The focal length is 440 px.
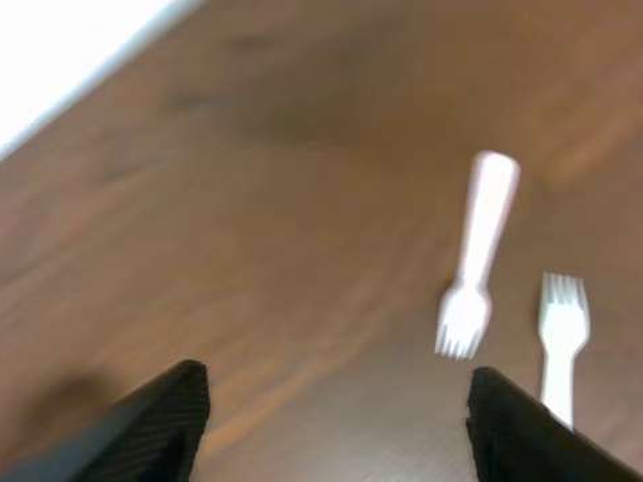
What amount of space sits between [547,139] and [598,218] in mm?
72

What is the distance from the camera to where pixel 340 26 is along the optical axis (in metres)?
0.388

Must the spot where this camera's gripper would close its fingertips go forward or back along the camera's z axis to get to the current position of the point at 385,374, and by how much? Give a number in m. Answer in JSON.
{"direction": "forward", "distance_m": 0.235}

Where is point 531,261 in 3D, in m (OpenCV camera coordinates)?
(0.159, 0.016, 0.323)

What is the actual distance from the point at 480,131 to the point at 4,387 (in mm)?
464

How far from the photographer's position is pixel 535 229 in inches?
12.85

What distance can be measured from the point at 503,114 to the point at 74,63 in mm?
380

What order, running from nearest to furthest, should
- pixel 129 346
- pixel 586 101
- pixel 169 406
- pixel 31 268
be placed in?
pixel 169 406
pixel 586 101
pixel 129 346
pixel 31 268

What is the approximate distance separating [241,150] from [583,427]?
0.341 m

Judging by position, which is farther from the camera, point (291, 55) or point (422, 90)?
point (291, 55)

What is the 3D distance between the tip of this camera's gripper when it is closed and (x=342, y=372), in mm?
251

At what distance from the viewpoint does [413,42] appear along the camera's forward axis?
37.2 cm

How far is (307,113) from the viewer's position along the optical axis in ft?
1.244

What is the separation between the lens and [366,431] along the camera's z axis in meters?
0.325

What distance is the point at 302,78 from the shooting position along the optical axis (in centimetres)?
38.6

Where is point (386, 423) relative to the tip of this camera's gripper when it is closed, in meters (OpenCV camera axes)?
(0.046, 0.102, 0.228)

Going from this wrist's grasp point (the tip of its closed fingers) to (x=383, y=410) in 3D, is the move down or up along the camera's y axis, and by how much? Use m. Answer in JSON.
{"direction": "down", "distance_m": 0.093}

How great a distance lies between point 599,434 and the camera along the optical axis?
295 mm

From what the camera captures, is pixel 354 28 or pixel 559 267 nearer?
pixel 559 267

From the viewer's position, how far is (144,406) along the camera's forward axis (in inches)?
2.75

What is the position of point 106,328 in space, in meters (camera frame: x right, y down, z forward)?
(-0.186, 0.076, 0.380)

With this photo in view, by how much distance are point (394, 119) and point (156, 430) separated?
331 mm

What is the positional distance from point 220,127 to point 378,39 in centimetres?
16.0

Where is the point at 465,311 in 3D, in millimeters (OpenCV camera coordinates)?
(109, 53, 326)

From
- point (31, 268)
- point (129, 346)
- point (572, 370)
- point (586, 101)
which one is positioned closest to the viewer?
point (572, 370)

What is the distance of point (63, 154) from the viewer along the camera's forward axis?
41.9 centimetres
